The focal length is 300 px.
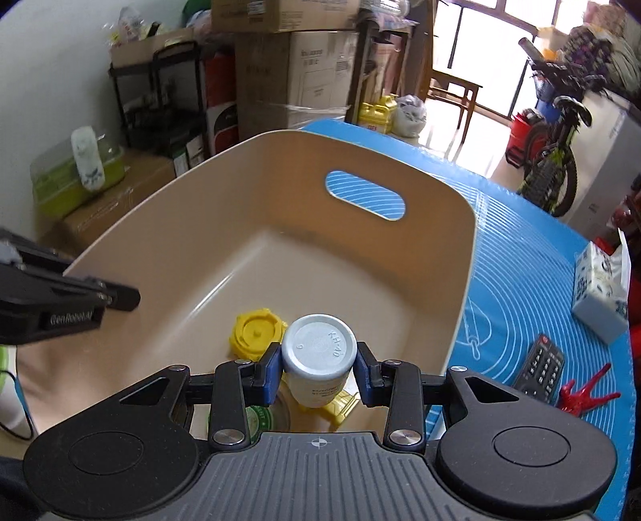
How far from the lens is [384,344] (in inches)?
10.05

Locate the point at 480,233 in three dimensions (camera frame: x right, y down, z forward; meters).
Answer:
(0.227, -0.068, 0.373)

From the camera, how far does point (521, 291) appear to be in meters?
0.31

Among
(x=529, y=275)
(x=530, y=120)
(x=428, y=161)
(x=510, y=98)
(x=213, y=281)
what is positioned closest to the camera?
(x=213, y=281)

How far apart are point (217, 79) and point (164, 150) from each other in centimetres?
31.1

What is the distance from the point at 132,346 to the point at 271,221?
0.625ft

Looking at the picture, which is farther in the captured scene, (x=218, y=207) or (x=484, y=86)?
(x=484, y=86)

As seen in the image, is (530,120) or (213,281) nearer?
(213,281)

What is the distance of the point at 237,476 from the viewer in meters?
0.05

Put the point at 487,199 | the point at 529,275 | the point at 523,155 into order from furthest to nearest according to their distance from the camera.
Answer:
the point at 523,155
the point at 487,199
the point at 529,275

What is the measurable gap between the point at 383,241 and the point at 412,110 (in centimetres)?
160.3

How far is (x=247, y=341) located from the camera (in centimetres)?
22.7

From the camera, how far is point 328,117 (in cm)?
103.9

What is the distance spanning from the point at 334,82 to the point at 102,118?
0.90 m

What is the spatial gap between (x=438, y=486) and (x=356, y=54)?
4.401 feet

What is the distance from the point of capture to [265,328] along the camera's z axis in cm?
23.3

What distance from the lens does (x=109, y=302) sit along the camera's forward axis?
0.16 metres

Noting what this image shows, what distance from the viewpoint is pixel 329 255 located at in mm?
315

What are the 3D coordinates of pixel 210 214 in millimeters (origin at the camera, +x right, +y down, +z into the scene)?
(-94, -58, 242)

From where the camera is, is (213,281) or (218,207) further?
(213,281)

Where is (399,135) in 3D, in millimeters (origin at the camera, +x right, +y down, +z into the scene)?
(469, -854, 1557)

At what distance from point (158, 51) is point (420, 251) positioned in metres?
0.91

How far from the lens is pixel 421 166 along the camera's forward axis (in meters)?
0.47
